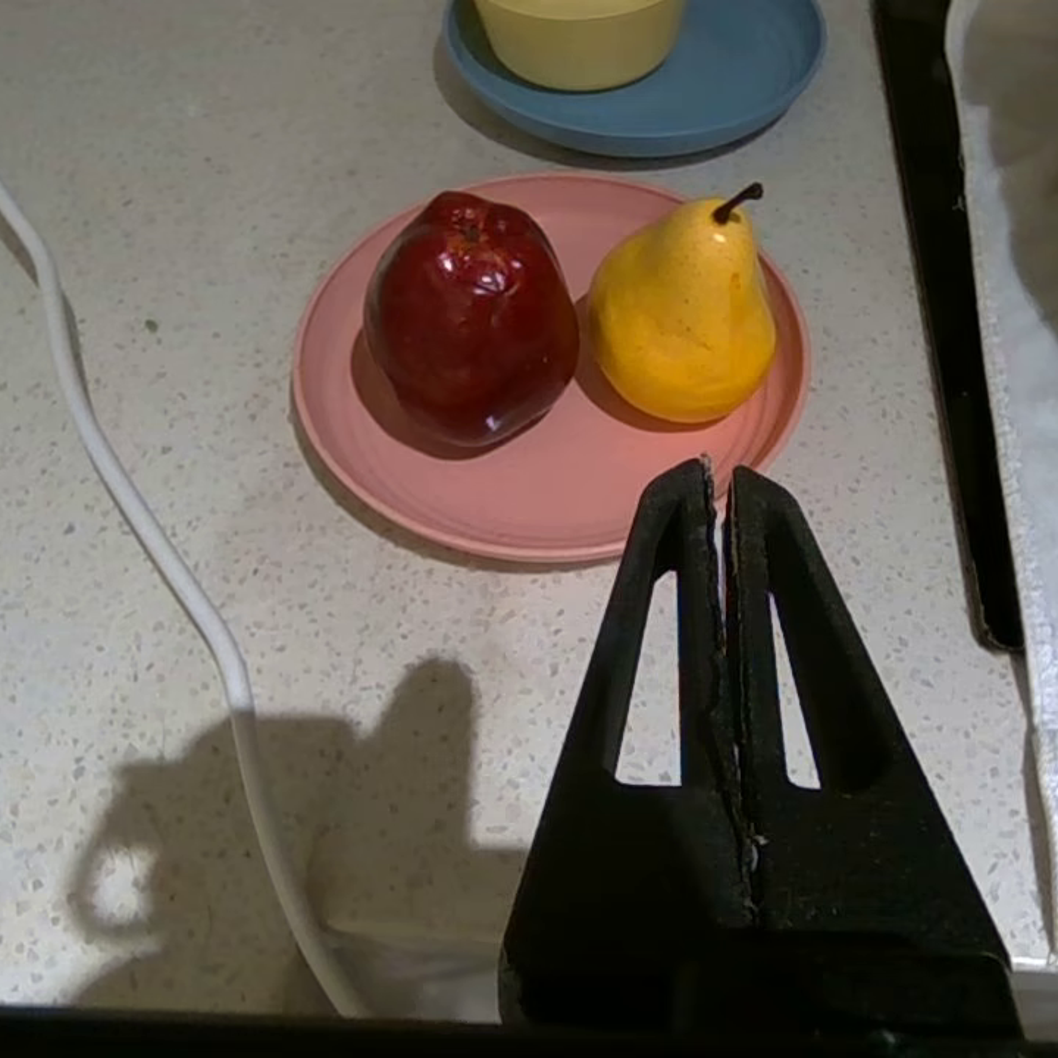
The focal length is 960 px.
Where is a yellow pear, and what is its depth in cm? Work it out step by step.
Location: (679, 296)
Endpoints: (671, 212), (692, 422)
Span in pixels = √((692 − 671)² + (422 − 212)²) = 211 px
True span ≈ 7.2 cm
Depth = focal length × true span ÷ span in pixels = 960 × 7.2 ÷ 211 = 32.8 cm
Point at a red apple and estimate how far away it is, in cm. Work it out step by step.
Location: (470, 321)
Endpoints: (413, 221), (534, 420)
Span in pixels = √((534 − 413)² + (420 − 221)²) = 233 px
True span ≈ 7.3 cm
Depth = focal length × true span ÷ span in pixels = 960 × 7.3 ÷ 233 = 30.1 cm
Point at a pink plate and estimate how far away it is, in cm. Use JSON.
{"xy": [529, 501], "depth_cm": 33.2}
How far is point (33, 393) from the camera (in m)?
0.355
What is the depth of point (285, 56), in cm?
46.6
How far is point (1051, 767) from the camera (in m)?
0.287
